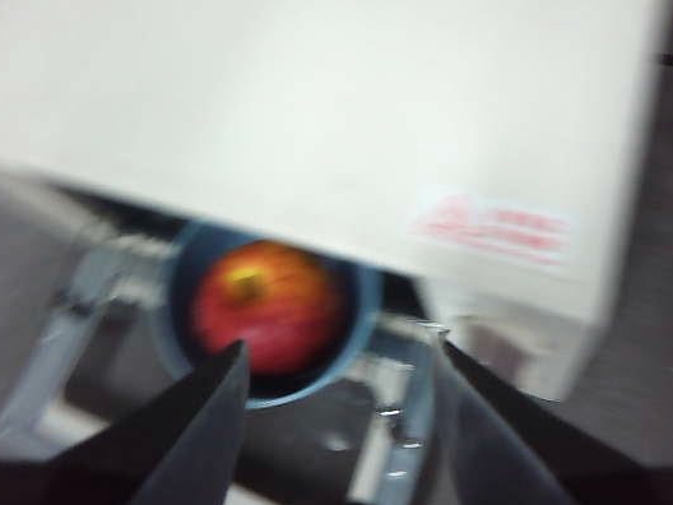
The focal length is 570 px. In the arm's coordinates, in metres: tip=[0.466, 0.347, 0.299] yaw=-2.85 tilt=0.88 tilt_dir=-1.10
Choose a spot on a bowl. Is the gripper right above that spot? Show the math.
Bowl: at (356, 322)
Spot straight below the gripper: (428, 482)
Gap right in the picture ≈ -0.025 m
Gap up in the picture ≈ 0.066 m
Picture right, in the arm's axes = (cos(yaw), sin(yaw)) = (cos(-2.85), sin(-2.85)) = (-0.958, -0.287)
Picture up, in the arm's axes = (-sin(yaw), cos(yaw)) = (0.287, -0.958)
Move = gap right × picture right + gap up × picture up = -0.025 × (-0.958, -0.287) + 0.066 × (0.287, -0.958) = (0.043, -0.056) m
Goal = tip + move = (0.466, 0.347) + (0.043, -0.056) = (0.509, 0.291) m
Distance to move = √(0.043² + (-0.056)²) = 0.071 m
Lined up (within 0.02 m)? 0.071 ≥ 0.02, so no
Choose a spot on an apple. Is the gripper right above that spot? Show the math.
Apple: at (268, 309)
Spot straight below the gripper: (428, 482)
Gap right in the picture ≈ -0.069 m
Gap up in the picture ≈ 0.071 m
Picture right, in the arm's axes = (cos(yaw), sin(yaw)) = (cos(-2.85), sin(-2.85)) = (-0.958, -0.287)
Picture up, in the arm's axes = (-sin(yaw), cos(yaw)) = (0.287, -0.958)
Move = gap right × picture right + gap up × picture up = -0.069 × (-0.958, -0.287) + 0.071 × (0.287, -0.958) = (0.086, -0.048) m
Goal = tip + move = (0.466, 0.347) + (0.086, -0.048) = (0.552, 0.299) m
Distance to move = √(0.086² + (-0.048)²) = 0.098 m
Lined up (within 0.02 m)? 0.098 ≥ 0.02, so no
